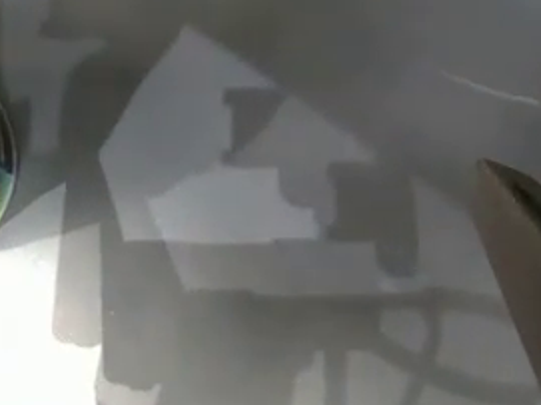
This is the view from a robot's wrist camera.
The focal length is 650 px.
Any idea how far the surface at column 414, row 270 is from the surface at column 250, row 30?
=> approximately 9.9 cm
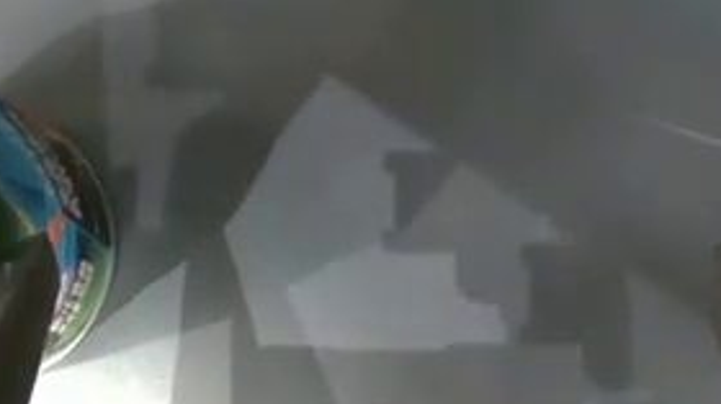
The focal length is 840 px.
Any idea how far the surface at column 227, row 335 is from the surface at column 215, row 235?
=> approximately 2.7 cm
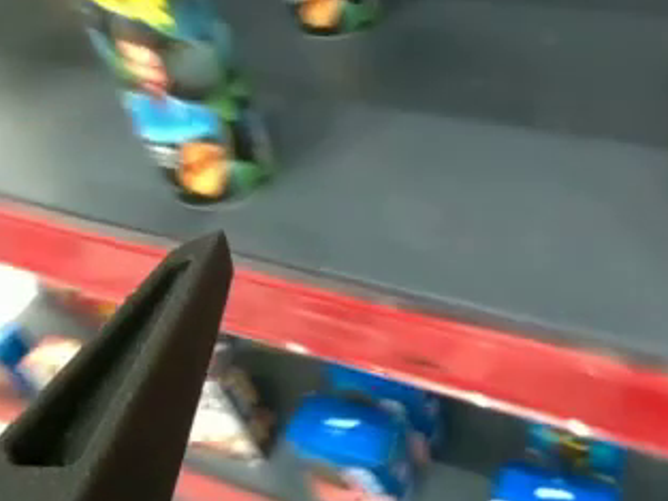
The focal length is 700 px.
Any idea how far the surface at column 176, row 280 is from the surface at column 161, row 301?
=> approximately 0.5 cm
